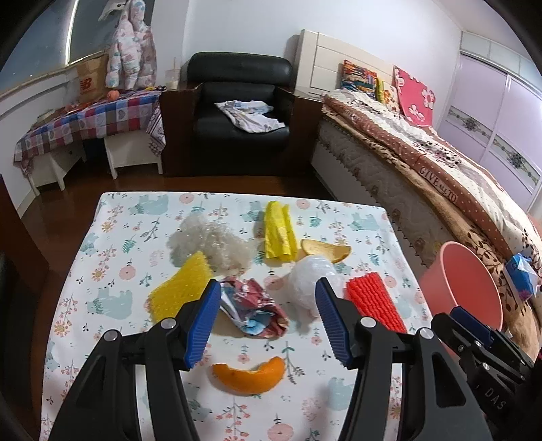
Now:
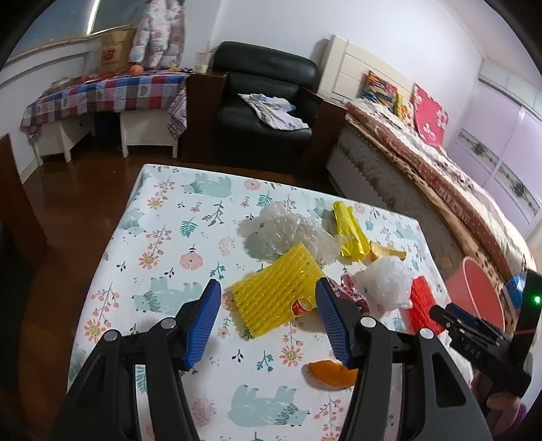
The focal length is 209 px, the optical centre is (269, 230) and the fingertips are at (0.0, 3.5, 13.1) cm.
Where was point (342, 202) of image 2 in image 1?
[276, 202]
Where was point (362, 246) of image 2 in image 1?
[290, 245]
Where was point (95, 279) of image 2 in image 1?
[62, 291]
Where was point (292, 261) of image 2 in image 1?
[188, 269]
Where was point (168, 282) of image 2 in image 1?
[110, 290]
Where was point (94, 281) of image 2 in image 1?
[62, 292]
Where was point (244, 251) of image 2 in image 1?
[169, 261]
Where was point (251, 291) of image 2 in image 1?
[161, 296]
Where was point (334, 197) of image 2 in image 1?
[272, 197]
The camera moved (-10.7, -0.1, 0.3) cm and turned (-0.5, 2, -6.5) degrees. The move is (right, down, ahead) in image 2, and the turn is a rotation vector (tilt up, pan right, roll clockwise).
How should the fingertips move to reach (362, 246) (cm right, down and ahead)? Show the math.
In image 1: (290, 245)
Lens distortion: too large to triangulate
Estimated depth ~ 25.5 cm
Right of the camera ~ 12.2 cm
Down from the camera ~ 2.0 cm
From the fingertips = (right, down, depth) - fingertips = (12.2, 2.0, 25.5) - (0.0, 3.5, 13.1) = (12.2, -1.5, 12.4) cm
Would closing now pinch that exact spot? no
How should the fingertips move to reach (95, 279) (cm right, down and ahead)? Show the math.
In image 1: (62, 291)
Lens distortion: too large to triangulate
Estimated depth ~ 14.3 cm
Right of the camera ~ -16.6 cm
Down from the camera ~ 4.6 cm
From the fingertips = (right, down, depth) - fingertips = (-16.6, 4.6, 14.3) - (0.0, 3.5, 13.1) = (-16.6, 1.1, 1.2) cm
Would closing now pinch that exact spot? no
